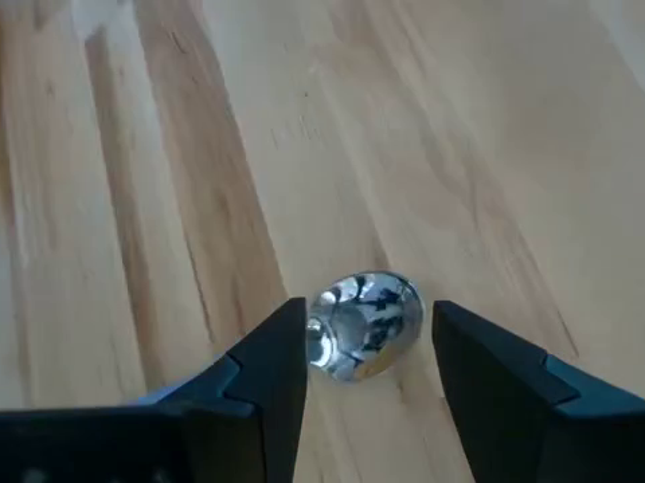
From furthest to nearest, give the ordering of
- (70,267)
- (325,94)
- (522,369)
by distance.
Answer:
(70,267) > (325,94) > (522,369)

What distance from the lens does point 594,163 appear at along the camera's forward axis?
0.411 feet

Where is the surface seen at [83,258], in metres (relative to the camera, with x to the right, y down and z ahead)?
(-0.130, 0.009, 0.241)

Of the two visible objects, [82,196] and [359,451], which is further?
[82,196]

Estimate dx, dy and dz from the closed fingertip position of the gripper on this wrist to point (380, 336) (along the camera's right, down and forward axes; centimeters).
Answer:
(0.4, 1.3, 3.4)

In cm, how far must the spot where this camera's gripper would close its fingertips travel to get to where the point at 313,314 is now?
5.1

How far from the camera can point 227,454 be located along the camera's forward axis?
0.046 m

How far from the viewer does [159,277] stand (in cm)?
21.1

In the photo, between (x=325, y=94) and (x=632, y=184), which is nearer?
(x=632, y=184)

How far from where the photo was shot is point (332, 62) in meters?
0.176

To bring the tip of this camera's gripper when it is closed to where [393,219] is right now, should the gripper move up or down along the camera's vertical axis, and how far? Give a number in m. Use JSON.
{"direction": "up", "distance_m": 0.026}

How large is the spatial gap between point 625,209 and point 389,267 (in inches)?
2.91

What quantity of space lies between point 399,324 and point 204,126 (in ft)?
0.432

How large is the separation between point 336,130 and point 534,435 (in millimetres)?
133

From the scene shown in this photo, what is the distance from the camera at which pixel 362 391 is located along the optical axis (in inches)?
6.05

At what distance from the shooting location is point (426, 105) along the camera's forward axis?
15.4 cm

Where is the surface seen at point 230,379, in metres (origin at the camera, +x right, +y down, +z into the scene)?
(-0.013, 0.020, 0.065)

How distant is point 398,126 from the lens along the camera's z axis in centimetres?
15.8

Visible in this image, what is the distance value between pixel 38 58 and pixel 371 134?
0.840 feet

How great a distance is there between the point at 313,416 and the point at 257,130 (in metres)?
0.120

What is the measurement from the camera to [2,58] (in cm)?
31.7

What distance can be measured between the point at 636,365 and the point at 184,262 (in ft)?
0.575

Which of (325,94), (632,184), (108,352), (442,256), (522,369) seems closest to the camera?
(522,369)

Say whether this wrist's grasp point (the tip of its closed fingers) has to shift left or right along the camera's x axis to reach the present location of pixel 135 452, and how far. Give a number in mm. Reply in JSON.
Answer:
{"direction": "left", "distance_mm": 30}

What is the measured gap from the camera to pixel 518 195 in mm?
135

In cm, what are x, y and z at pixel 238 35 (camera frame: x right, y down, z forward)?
(-3.9, -9.6, 20.4)
